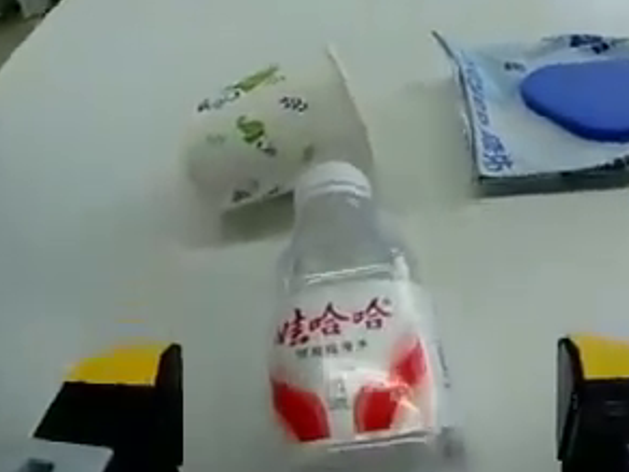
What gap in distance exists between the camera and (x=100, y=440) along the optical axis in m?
0.076

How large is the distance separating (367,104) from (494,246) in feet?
0.404

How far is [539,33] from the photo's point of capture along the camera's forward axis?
0.934 feet

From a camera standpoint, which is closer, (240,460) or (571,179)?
(240,460)

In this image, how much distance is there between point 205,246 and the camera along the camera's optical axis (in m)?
0.225

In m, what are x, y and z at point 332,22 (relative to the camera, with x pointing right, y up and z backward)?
(0.012, 0.170, -0.335)

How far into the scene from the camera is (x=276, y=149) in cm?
19.2

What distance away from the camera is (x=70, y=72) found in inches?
14.68

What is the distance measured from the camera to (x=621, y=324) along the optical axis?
158mm

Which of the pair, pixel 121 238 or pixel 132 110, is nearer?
pixel 121 238

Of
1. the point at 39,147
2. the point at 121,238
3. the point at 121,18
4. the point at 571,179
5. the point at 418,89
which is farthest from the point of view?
the point at 121,18

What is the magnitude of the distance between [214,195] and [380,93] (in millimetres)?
129

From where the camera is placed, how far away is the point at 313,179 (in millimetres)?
182

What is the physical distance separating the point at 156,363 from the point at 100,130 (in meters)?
0.254

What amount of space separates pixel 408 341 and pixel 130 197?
19.5 centimetres

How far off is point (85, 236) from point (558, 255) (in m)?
0.250

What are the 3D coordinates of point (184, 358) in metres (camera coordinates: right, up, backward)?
(-0.058, -0.056, -0.191)

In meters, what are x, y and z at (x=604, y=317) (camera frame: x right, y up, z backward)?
(0.119, -0.040, -0.162)

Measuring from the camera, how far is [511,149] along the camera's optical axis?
21.3 centimetres

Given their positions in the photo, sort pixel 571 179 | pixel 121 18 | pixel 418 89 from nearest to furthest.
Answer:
1. pixel 571 179
2. pixel 418 89
3. pixel 121 18

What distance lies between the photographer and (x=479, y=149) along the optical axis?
21.1 cm

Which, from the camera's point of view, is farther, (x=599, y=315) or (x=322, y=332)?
(x=599, y=315)

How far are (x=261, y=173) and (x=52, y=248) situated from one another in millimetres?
148
